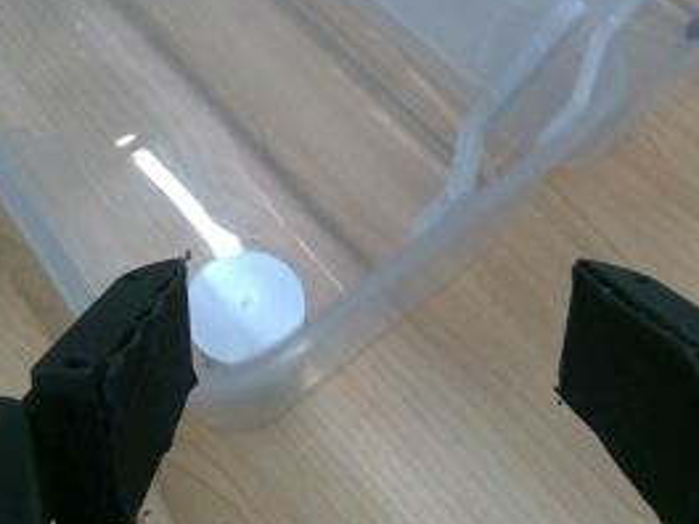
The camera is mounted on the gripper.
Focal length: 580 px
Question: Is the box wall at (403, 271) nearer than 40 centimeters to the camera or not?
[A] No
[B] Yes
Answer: [B]

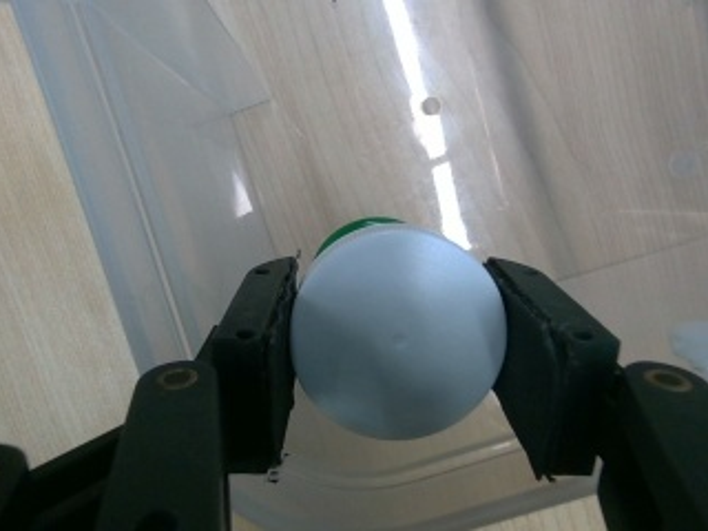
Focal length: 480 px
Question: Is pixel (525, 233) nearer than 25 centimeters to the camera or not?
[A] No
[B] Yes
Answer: [B]

